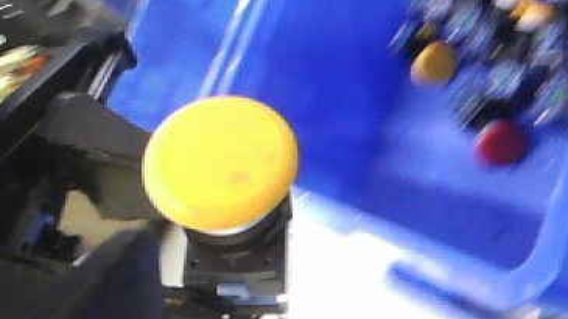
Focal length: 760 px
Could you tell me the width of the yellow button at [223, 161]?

0.037 meters

